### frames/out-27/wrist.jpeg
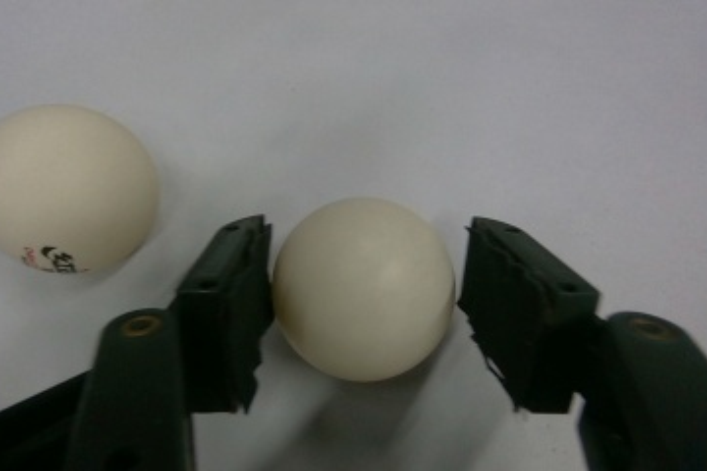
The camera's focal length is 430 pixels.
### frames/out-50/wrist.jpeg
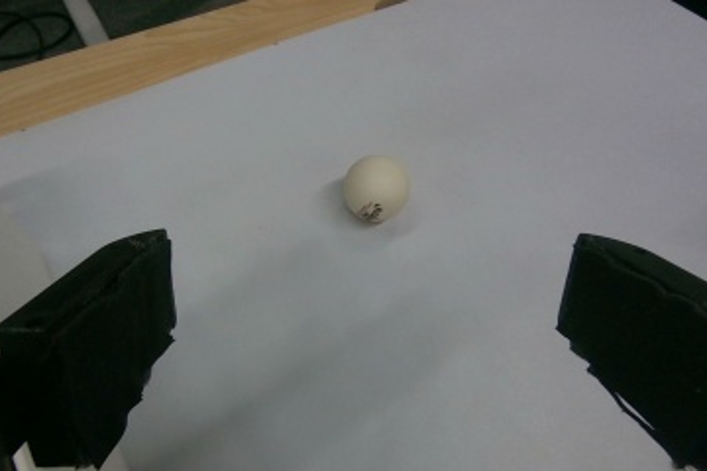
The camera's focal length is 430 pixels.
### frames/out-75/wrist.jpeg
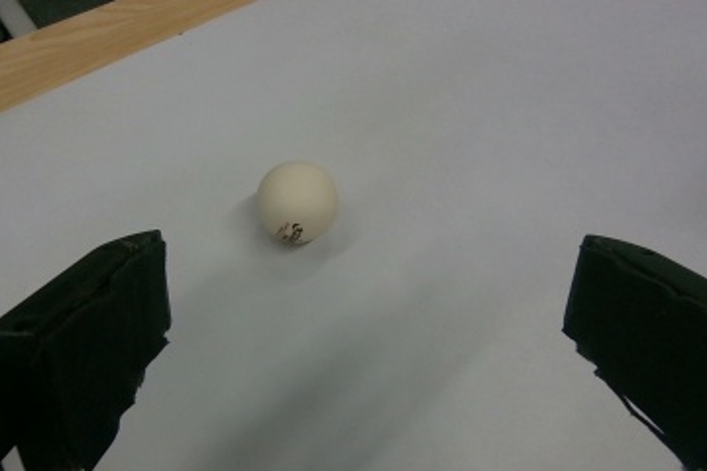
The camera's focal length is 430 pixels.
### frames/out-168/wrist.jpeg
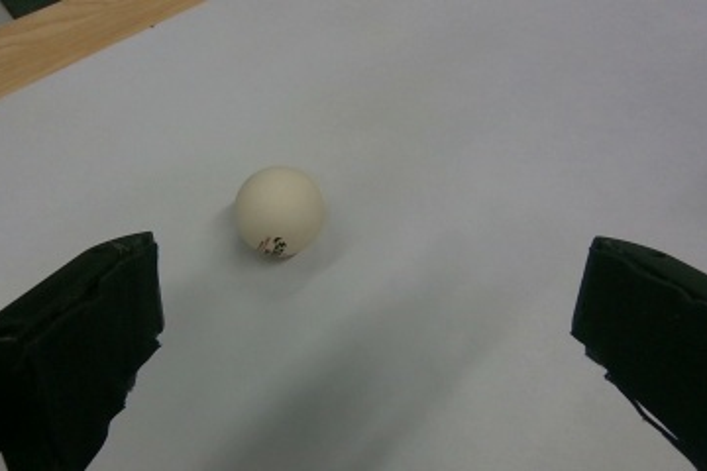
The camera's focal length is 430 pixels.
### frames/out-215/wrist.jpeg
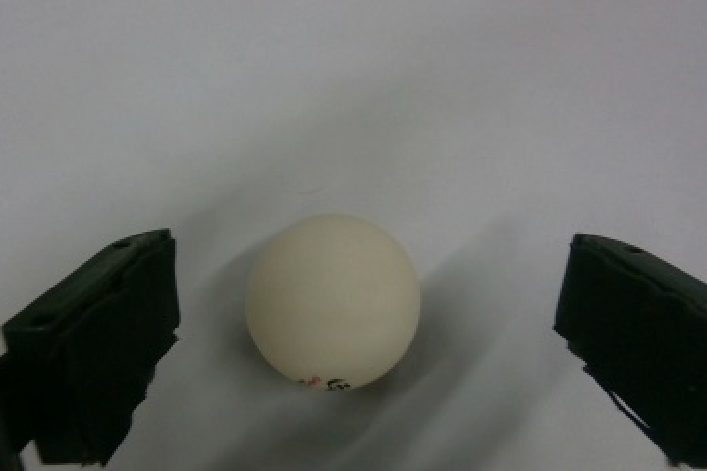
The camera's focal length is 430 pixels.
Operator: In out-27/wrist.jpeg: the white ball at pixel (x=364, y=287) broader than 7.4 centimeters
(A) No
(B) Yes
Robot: A
